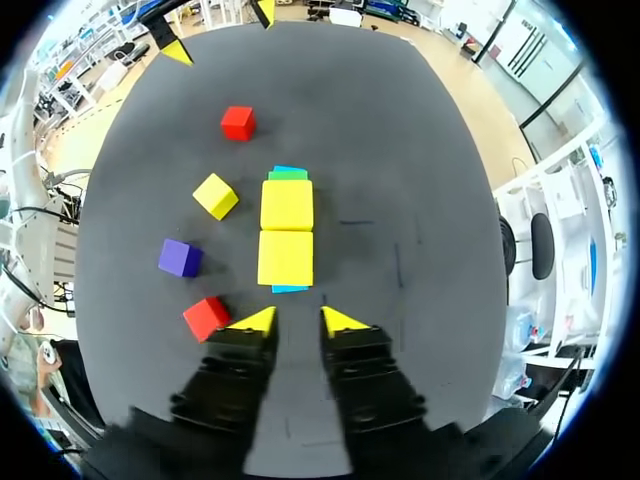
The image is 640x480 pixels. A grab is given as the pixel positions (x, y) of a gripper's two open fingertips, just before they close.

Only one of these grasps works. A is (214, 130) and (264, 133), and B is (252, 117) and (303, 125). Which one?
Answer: A

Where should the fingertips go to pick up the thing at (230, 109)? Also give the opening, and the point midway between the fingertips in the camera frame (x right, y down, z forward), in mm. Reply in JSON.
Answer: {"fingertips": [[215, 120], [266, 140]], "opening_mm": 81, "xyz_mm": [-83, -126, 226]}

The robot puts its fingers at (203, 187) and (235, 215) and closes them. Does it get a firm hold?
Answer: Yes

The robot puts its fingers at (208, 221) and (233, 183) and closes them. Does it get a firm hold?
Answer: Yes

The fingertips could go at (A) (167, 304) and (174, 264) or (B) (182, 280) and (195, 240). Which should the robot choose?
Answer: B

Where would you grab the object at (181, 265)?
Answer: [[174, 238], [197, 281]]

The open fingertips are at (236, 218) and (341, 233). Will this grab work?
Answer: Yes

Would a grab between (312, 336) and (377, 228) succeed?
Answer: No

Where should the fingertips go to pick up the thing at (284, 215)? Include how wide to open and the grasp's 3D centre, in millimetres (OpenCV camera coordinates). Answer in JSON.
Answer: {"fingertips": [[250, 239], [325, 239]], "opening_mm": 52, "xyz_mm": [-13, 4, 145]}

